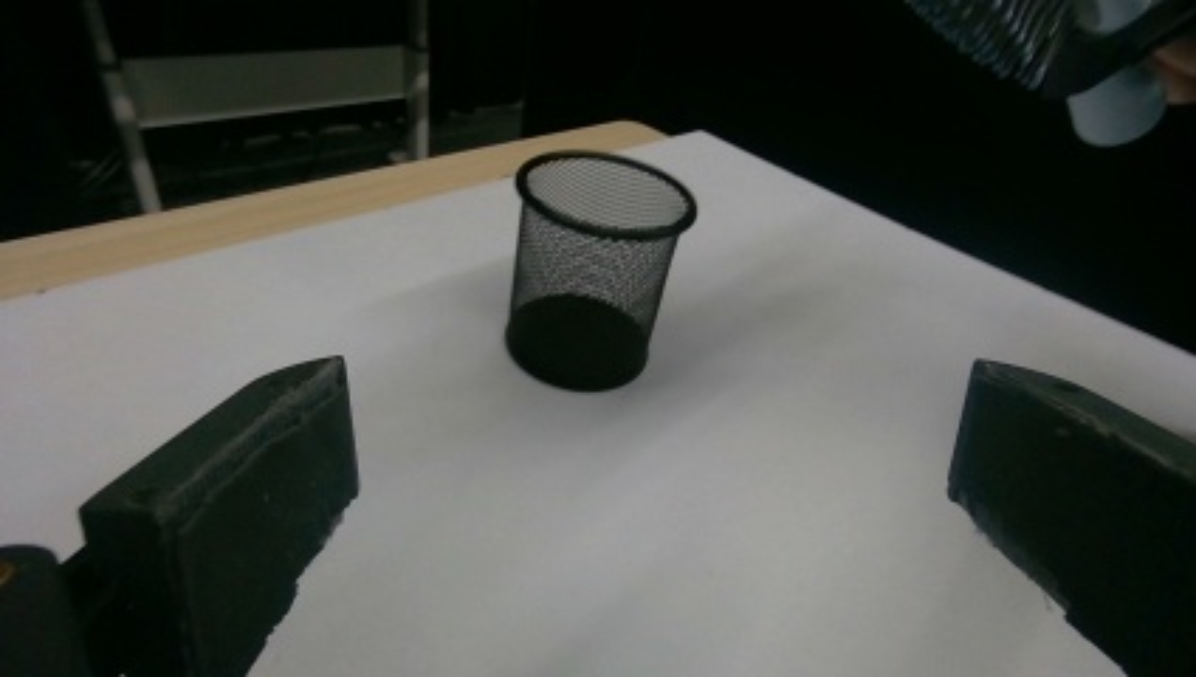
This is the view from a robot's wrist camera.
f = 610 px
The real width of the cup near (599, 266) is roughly 0.080 m.
